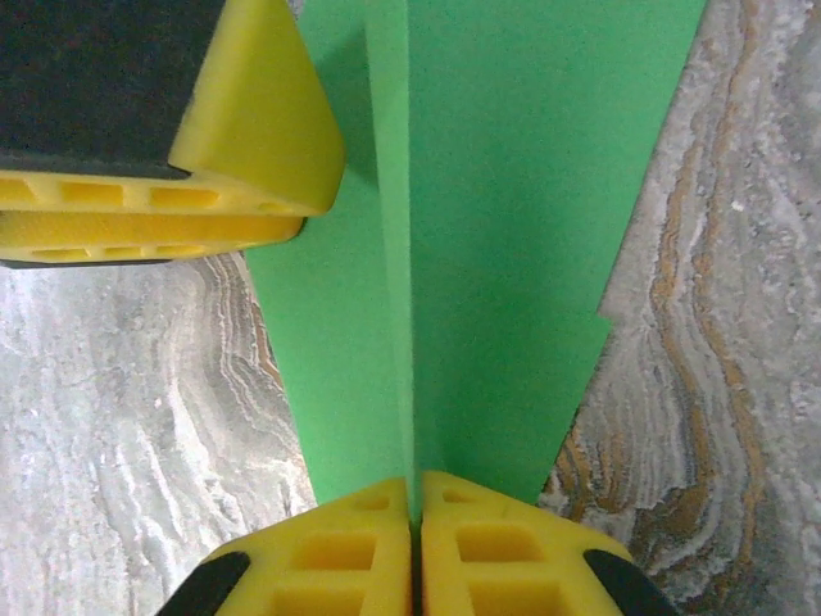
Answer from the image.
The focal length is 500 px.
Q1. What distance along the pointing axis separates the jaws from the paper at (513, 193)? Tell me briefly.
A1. 3.0 cm ahead.

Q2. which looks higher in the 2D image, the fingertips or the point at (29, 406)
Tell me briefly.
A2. In the 2D image, the point at (29, 406) appears higher than the fingertips.

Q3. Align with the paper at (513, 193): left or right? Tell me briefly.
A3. Pretty sure it's right.

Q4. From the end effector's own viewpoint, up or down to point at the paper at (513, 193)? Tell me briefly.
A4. I'd say up.

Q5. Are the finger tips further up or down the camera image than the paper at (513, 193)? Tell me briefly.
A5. The finger tips are further down in the camera image.

